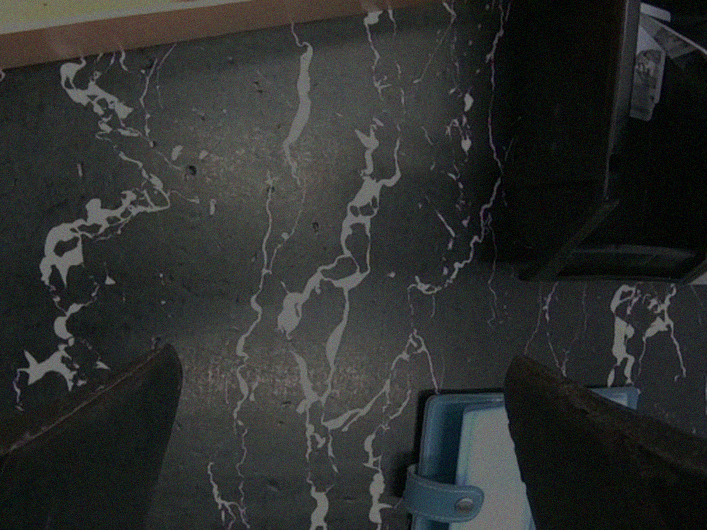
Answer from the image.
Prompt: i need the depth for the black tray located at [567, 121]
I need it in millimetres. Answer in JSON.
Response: {"result_mm": 269}

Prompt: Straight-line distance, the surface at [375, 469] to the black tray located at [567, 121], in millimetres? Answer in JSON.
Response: {"result_mm": 205}

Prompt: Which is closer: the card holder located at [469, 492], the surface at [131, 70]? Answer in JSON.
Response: {"result": "surface at [131, 70]"}

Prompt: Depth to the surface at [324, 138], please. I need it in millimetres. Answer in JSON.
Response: {"result_mm": 273}

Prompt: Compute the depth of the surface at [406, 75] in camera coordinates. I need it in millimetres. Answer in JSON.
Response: {"result_mm": 286}

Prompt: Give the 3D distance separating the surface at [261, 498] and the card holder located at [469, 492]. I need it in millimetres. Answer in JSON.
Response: {"result_mm": 108}

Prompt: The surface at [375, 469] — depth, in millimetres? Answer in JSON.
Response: {"result_mm": 297}

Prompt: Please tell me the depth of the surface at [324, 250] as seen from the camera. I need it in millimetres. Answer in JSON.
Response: {"result_mm": 278}

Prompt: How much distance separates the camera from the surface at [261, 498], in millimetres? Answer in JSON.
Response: {"result_mm": 275}

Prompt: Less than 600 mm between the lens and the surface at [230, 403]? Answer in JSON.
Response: {"result": true}

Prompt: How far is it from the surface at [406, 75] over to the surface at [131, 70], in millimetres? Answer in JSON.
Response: {"result_mm": 132}

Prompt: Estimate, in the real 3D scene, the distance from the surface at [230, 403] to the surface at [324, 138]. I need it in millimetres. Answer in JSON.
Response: {"result_mm": 138}

